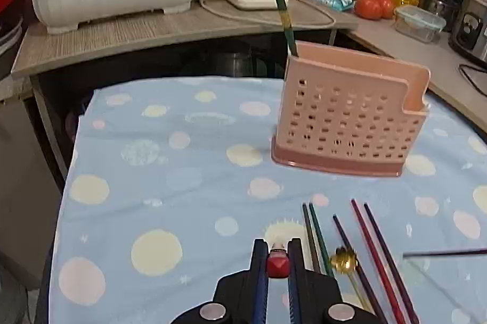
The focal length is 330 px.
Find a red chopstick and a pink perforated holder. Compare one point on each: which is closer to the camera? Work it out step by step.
Red chopstick: pixel (384, 279), depth ≈ 31.0 cm
Pink perforated holder: pixel (351, 111), depth ≈ 37.0 cm
Comparison: 31.0 < 37.0
Answer: red chopstick
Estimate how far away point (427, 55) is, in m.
0.777
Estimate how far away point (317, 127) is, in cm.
38.9
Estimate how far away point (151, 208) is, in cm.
33.9
